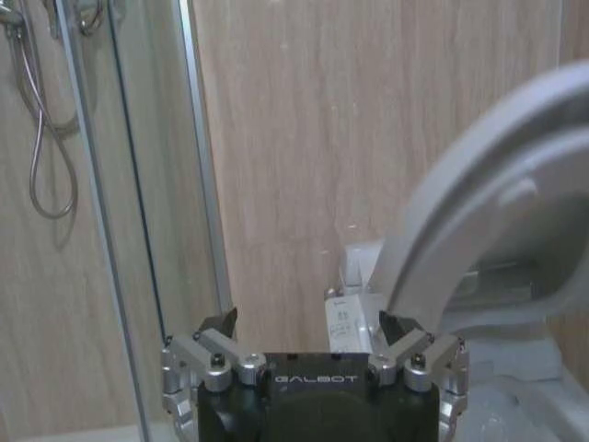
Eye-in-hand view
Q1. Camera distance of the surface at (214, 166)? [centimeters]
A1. 94.6 centimeters

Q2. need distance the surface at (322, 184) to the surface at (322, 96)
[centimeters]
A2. 19.9 centimeters

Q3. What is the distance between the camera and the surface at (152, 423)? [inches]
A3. 20.3 inches

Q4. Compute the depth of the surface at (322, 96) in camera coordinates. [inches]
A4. 35.5 inches

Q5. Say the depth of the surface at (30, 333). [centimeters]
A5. 96.0 centimeters

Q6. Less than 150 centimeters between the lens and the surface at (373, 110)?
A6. yep

